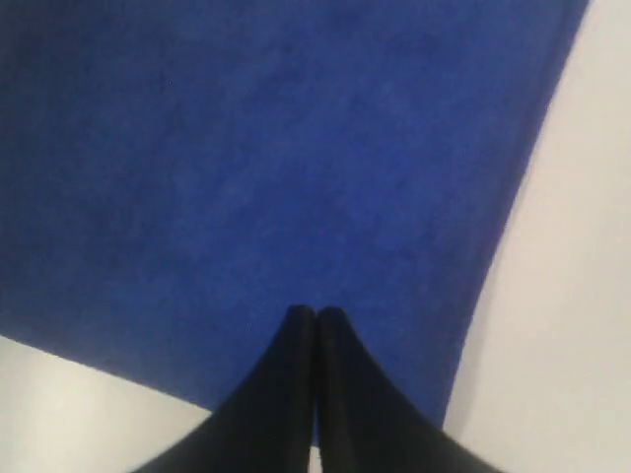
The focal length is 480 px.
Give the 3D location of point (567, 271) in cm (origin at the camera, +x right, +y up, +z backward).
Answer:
(9.1, -2.0, -17.6)

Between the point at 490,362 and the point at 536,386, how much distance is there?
0.019 meters

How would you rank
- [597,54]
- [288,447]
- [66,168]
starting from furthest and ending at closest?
[66,168], [597,54], [288,447]

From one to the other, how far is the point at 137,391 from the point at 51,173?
10.0 centimetres

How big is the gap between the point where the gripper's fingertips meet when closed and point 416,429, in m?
0.053

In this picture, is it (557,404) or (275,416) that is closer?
(275,416)

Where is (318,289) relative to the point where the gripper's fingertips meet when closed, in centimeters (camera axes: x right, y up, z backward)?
(0.2, 0.3, -7.2)

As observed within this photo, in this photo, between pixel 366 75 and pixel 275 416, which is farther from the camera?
pixel 366 75

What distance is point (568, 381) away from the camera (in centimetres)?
18.1

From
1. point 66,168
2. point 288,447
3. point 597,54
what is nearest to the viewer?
point 288,447

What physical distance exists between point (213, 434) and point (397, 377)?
5.45 inches

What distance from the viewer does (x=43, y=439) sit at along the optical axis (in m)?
0.227

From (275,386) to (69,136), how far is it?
0.530ft

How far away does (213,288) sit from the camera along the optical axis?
0.199 m

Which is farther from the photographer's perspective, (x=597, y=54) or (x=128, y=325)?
(x=128, y=325)

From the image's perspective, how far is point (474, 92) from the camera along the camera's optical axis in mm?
172

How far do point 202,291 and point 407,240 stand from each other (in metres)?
0.086

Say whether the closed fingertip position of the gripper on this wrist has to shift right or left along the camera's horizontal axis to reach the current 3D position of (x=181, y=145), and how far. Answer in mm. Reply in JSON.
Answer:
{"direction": "left", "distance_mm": 51}

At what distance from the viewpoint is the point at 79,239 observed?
0.205 m

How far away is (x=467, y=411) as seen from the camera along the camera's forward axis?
18.9 centimetres

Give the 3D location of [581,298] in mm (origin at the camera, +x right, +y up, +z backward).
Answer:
(96, -30, -176)

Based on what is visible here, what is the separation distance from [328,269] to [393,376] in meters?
0.050

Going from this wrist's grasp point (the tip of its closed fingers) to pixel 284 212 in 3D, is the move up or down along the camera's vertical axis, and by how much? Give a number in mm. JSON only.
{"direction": "up", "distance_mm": 33}

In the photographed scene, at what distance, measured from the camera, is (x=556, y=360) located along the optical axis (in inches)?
7.11

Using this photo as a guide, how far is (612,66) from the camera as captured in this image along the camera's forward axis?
0.165m

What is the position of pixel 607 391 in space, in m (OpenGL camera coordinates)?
(0.107, -0.064, -0.179)

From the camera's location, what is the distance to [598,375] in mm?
179
